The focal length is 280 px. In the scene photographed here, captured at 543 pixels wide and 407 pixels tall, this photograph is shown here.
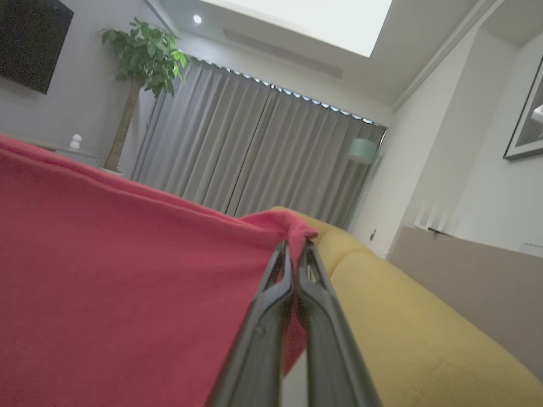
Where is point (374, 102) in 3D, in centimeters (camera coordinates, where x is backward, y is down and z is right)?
(-342.7, -124.7, 127.0)

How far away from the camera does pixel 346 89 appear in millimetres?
3484

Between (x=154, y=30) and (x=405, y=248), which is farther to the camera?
(x=154, y=30)

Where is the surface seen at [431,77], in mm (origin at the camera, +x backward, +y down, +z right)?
(-2273, -1051, 1325)

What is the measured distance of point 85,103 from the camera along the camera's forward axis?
2.865 m

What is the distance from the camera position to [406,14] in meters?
2.066

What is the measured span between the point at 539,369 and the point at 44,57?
3.278m

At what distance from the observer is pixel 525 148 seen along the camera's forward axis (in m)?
1.111

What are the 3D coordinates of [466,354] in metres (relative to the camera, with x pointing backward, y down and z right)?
(-0.414, 0.251, 0.324)

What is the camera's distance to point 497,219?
3.780 ft

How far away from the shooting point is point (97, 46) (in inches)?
110.16

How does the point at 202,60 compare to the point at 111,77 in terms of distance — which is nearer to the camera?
the point at 111,77

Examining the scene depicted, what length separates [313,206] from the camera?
3.557 metres

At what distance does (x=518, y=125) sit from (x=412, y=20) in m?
1.328

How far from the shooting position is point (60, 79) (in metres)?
2.549

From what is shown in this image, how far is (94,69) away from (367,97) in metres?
2.933

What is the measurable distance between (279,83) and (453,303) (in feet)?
11.028

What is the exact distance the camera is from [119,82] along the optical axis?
3179 mm

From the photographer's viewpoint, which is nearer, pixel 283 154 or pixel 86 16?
pixel 86 16

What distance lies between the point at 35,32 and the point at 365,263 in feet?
9.228

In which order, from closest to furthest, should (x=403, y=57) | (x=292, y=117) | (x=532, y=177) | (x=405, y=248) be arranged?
(x=532, y=177) → (x=405, y=248) → (x=403, y=57) → (x=292, y=117)

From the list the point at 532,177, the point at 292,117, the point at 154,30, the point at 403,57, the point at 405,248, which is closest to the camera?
the point at 532,177

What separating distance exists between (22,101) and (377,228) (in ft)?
9.663
